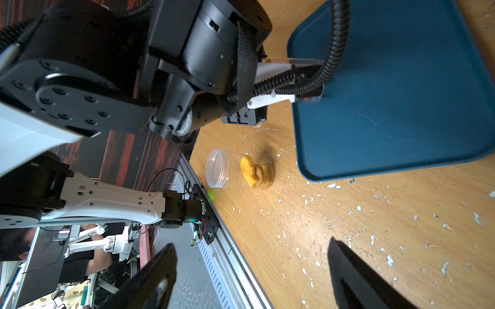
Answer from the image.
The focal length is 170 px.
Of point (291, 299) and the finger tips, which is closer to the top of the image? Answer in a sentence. The finger tips are closer to the top edge than point (291, 299).
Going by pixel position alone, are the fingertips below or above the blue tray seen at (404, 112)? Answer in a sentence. In the 2D image, the fingertips are below the blue tray seen at (404, 112).
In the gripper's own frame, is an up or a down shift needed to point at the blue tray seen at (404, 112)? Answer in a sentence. For pointing at the blue tray seen at (404, 112), the required vertical shift in the gripper's own frame is up.
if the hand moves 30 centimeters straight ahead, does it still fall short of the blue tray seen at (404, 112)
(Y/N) N
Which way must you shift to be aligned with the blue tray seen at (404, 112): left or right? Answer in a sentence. The side of the gripper that the blue tray seen at (404, 112) is on is the right.
